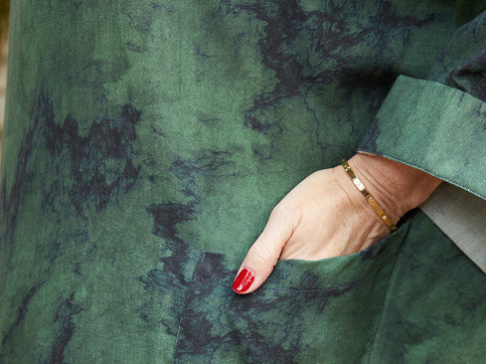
- Can you tell how far the surface at x=72, y=226 is from the camera?
- 37.9 inches
- What is the direct line distance between the gold bracelet at x=369, y=196 and the surface at x=92, y=309?
- 7.8 inches
- What's the 3D distance the surface at x=88, y=66 to the surface at x=72, y=226?
- 4.2 inches
- Camera distance of the gold bracelet at x=369, y=196?
- 37.4 inches
